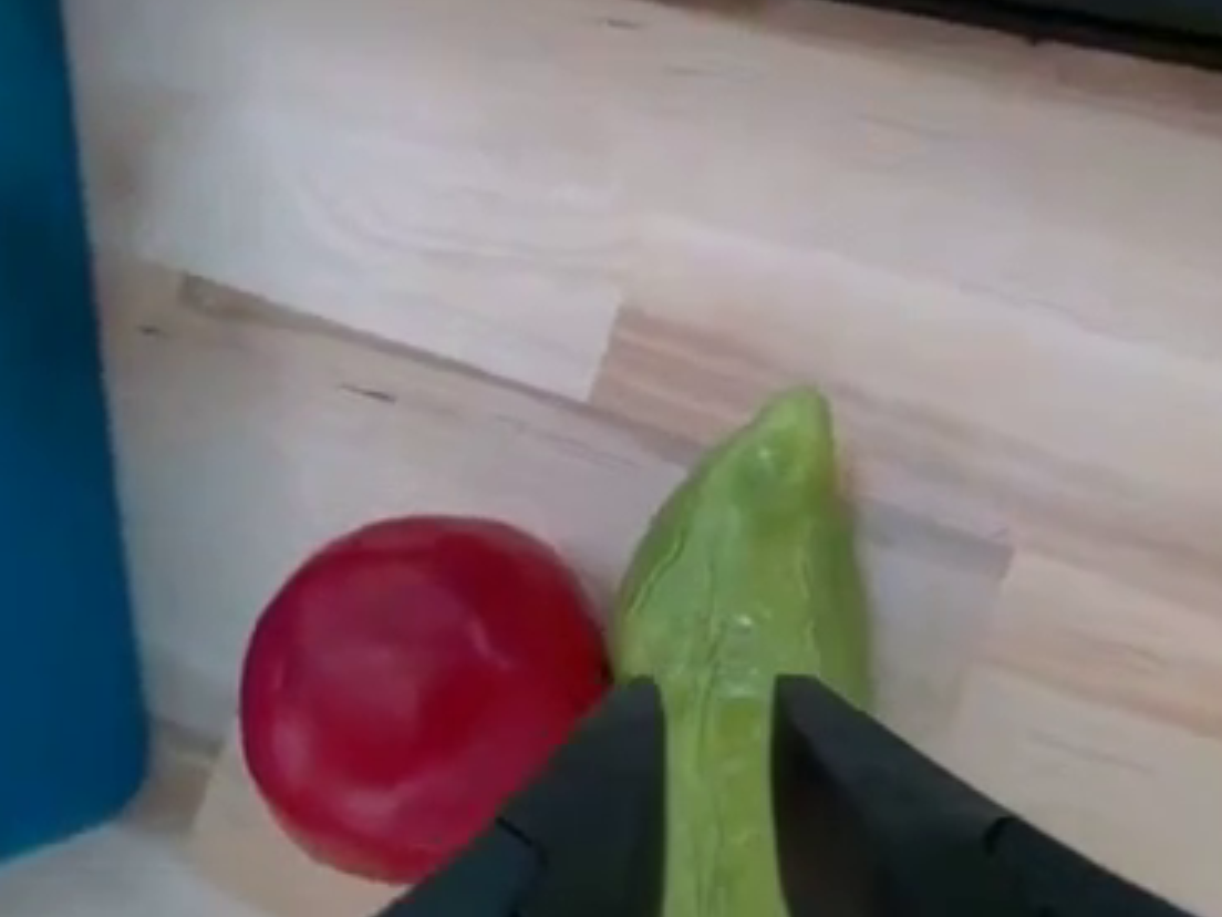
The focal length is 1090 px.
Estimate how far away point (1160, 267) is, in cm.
19.9
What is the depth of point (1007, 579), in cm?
20.2
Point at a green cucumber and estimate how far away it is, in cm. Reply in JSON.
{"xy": [745, 599], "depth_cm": 18.9}
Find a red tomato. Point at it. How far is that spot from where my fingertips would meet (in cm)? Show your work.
Where the fingertips would meet: at (710, 727), depth ≈ 10.9 cm
Red tomato: at (426, 656), depth ≈ 18.2 cm
Forward = object depth − fingertip depth = 18.2 − 10.9 = 7.3 cm
Right of the fingertips ≈ -4.0 cm
Down from the fingertips ≈ 0.1 cm
Distance = √(forward² + right² + down²) = √(7.3² + (-4.0)² + 0.1²) = 8.3 cm
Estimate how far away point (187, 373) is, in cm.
26.5
